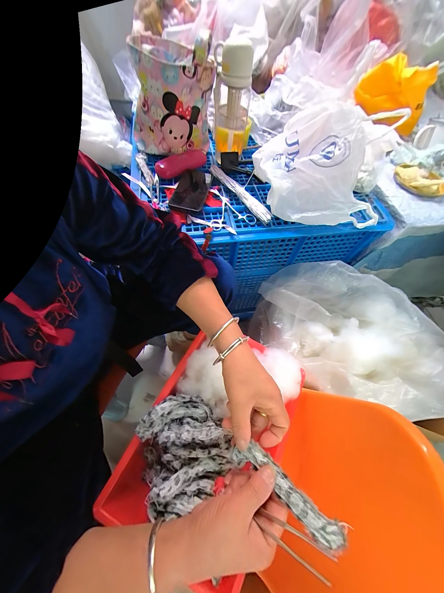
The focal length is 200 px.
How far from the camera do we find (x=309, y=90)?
446mm

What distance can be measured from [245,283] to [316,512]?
20.79 inches

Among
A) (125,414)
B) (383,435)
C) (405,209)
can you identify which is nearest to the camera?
(383,435)

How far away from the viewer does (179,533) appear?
0.22 metres

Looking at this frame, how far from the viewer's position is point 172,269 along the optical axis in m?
0.35

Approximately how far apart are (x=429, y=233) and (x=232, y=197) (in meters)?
0.53

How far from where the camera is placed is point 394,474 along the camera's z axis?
0.824ft

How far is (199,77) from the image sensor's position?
1.456ft

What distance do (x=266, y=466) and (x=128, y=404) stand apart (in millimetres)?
644

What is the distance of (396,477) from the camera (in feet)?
0.81

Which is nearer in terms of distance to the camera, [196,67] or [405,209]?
[196,67]

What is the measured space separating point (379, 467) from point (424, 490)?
0.137ft

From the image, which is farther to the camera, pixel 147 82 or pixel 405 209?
pixel 405 209

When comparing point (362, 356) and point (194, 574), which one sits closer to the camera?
point (194, 574)

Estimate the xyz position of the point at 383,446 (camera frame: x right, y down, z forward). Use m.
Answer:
(0.217, 0.202, 0.272)

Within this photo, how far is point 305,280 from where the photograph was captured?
52.0 centimetres

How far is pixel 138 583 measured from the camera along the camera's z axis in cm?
19.6

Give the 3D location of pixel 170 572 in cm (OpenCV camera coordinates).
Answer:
(-5.0, 26.9, 19.7)

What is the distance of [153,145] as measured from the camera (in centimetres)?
55.1

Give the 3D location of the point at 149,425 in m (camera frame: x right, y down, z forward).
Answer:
(-0.122, 0.216, 0.338)

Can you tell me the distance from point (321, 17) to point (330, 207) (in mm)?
707

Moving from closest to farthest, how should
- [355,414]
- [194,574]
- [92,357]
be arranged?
[194,574] < [355,414] < [92,357]

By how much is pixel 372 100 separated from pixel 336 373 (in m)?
0.90
